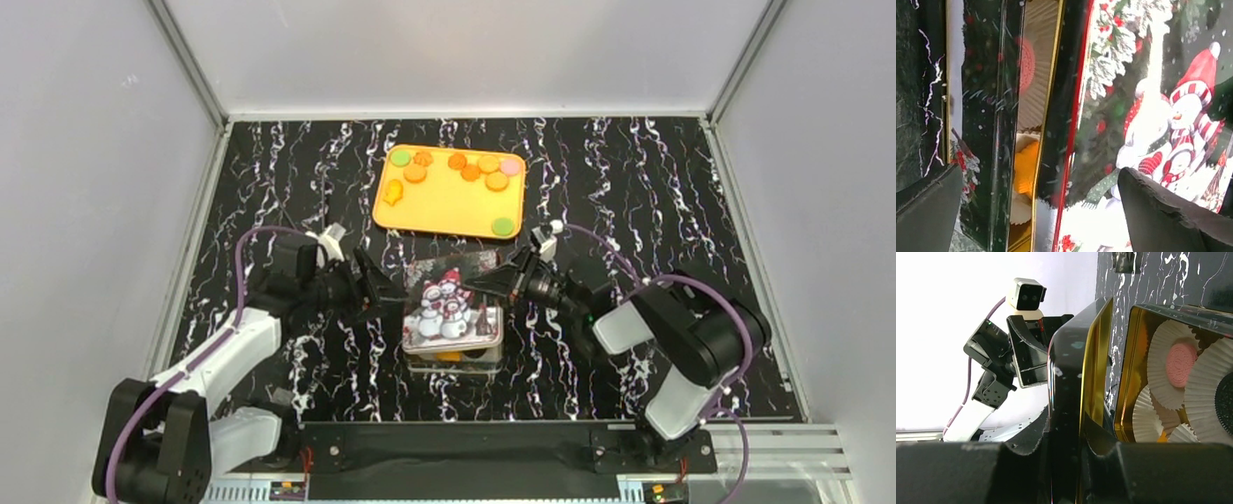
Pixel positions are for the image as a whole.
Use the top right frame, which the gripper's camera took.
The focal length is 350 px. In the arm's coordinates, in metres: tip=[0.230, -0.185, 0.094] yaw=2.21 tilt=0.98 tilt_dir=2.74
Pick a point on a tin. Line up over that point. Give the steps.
Tin: pixel (982, 89)
Spot straight below the gripper: (921, 120)
Gap right in the picture ≈ 0.016 m
Gap up in the picture ≈ 0.022 m
Picture right, in the arm's axes = (cos(yaw), sin(yaw)) = (cos(2.21), sin(2.21)) = (-0.597, 0.803)
Picture up, in the arm's axes = (-sin(yaw), cos(yaw)) = (-0.803, -0.597)
Move = gap right × picture right + gap up × picture up = 0.016 × (-0.597, 0.803) + 0.022 × (-0.803, -0.597) = (-0.027, 0.000) m
New position = tip + move = (0.230, -0.185) + (-0.027, 0.000) = (0.203, -0.185) m
Length of the move = √((-0.027)² + 0.000²) = 0.027 m
Lined up already (within 0.02 m)? 0.027 ≥ 0.02, so no
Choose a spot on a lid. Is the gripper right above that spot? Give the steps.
Lid: pixel (1158, 108)
Spot straight below the gripper: (921, 120)
Gap right in the picture ≈ 0.066 m
Gap up in the picture ≈ 0.015 m
Picture right, in the arm's axes = (cos(yaw), sin(yaw)) = (cos(2.21), sin(2.21)) = (-0.597, 0.803)
Picture up, in the arm's axes = (-sin(yaw), cos(yaw)) = (-0.803, -0.597)
Move = gap right × picture right + gap up × picture up = 0.066 × (-0.597, 0.803) + 0.015 × (-0.803, -0.597) = (-0.051, 0.044) m
New position = tip + move = (0.230, -0.185) + (-0.051, 0.044) = (0.179, -0.141) m
Length of the move = √((-0.051)² + 0.044²) = 0.067 m
Lined up (within 0.02 m)? 0.067 ≥ 0.02, so no
